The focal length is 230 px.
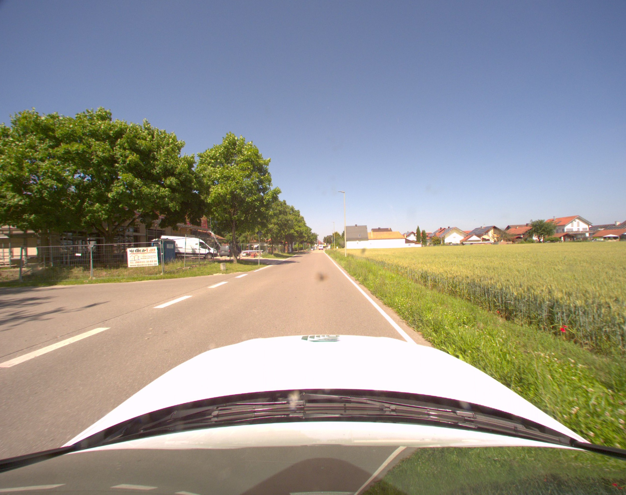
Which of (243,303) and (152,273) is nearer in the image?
(243,303)

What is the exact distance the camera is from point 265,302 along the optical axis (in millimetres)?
6573

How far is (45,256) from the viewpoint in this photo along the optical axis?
46.7 ft

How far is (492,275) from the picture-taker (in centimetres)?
578

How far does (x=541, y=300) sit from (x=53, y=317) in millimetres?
10399

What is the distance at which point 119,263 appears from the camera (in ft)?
53.0

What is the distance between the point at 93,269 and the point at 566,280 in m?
21.5

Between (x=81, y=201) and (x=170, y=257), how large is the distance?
601 cm

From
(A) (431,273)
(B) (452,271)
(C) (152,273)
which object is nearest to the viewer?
(B) (452,271)

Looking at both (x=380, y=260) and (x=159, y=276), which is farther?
(x=380, y=260)

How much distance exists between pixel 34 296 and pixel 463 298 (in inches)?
574

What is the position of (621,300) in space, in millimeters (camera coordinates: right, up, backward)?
(4548, -794, -3501)

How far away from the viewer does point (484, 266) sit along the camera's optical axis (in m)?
7.91

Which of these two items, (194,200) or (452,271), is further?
(194,200)

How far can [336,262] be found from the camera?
23.4 metres

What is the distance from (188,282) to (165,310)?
5.14 metres

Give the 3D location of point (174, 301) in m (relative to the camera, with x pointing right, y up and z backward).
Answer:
(-4.21, -1.61, -6.89)

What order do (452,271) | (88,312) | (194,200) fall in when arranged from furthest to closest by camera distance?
1. (194,200)
2. (452,271)
3. (88,312)

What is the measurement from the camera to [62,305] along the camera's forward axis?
684 centimetres

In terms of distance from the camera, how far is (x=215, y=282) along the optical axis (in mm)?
10684

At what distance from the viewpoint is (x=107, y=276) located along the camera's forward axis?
1348cm

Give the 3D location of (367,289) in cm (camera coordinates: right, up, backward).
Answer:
(179, -151, -831)

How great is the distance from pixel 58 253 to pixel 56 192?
9.37 meters
